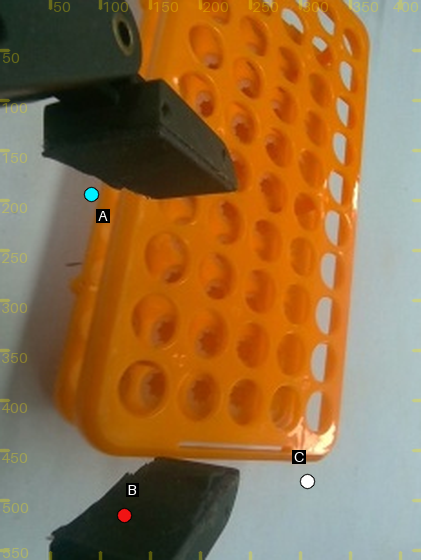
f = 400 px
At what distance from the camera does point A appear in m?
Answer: 0.176 meters.
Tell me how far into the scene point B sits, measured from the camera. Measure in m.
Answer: 0.075 meters.
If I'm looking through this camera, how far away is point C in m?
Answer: 0.232 meters.
